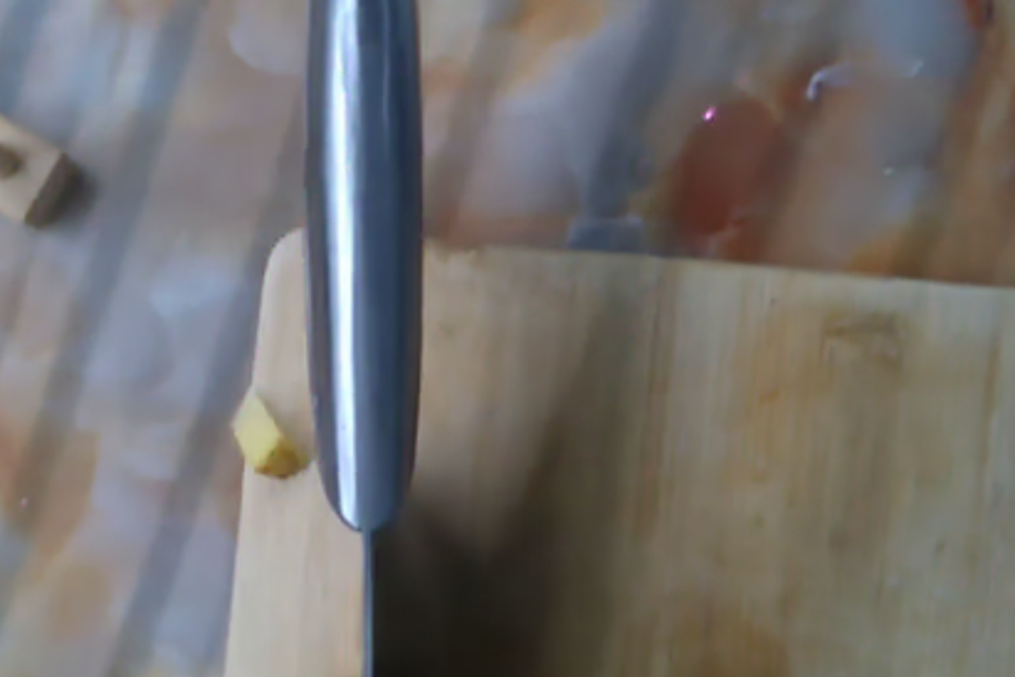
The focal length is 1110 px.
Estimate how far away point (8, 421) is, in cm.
29.9
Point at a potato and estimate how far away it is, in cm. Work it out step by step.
Position in the image: (272, 455)
Opposite edges: (239, 412), (288, 475)
Span in the image = √((288 − 239)² + (475 − 412)²) = 80 px
Physical span ≈ 2.0 cm
Distance = focal length × physical span / span in the image = 1110 × 2.0 / 80 = 27.8 cm
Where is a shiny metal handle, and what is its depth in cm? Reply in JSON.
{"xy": [366, 129], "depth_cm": 14.3}
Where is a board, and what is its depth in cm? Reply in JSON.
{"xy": [789, 520], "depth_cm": 27.6}
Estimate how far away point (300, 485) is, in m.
0.278
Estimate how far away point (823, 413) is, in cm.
27.5
